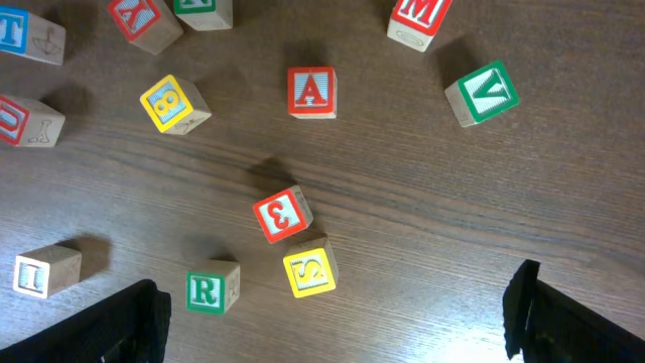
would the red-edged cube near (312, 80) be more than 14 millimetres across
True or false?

true

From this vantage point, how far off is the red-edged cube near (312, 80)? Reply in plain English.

Measured from the camera, the red-edged cube near (312, 80) is 21.4 centimetres away.

